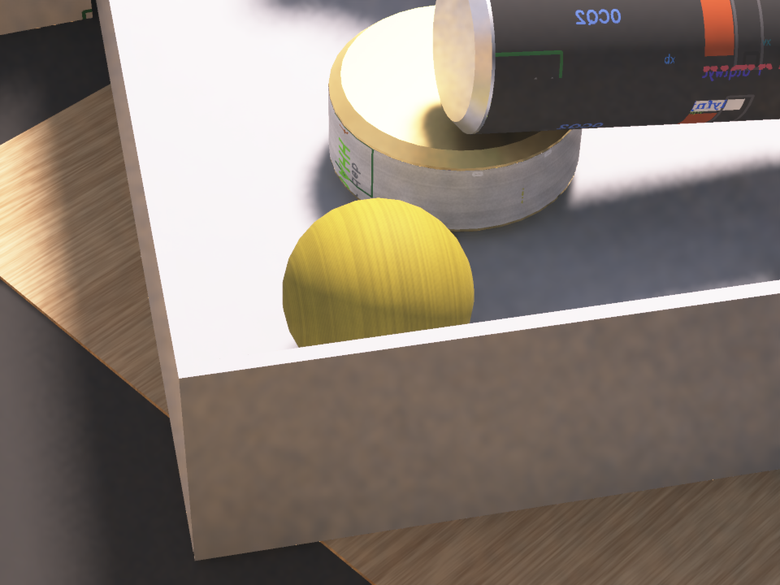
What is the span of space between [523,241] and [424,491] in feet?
0.40

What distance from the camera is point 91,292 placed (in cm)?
62.3

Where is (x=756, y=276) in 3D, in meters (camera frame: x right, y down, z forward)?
(0.118, -0.005, 0.629)

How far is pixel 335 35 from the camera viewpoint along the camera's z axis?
2.349 ft

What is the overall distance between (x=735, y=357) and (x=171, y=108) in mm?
241

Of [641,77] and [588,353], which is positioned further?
[641,77]

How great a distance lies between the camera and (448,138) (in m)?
0.62

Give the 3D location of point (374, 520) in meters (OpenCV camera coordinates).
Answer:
(-0.004, 0.064, 0.552)

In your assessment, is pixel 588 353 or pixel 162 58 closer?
pixel 588 353

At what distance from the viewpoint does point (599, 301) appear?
0.62 meters

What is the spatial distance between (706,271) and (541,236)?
0.06 metres

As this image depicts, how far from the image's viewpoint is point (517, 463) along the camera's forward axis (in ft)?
1.80

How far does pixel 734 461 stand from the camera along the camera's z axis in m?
0.57

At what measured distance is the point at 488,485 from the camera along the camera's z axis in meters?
0.55

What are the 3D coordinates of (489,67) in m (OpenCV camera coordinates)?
(0.030, -0.067, 0.581)

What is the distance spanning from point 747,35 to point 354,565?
203 mm

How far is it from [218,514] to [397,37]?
19.7 centimetres

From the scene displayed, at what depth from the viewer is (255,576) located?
1.792ft

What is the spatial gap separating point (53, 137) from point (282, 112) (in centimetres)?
8.0

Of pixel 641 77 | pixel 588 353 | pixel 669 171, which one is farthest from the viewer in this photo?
pixel 669 171

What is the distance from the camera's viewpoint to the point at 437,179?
621 mm

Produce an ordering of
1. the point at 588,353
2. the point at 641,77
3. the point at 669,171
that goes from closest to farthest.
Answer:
the point at 588,353, the point at 641,77, the point at 669,171
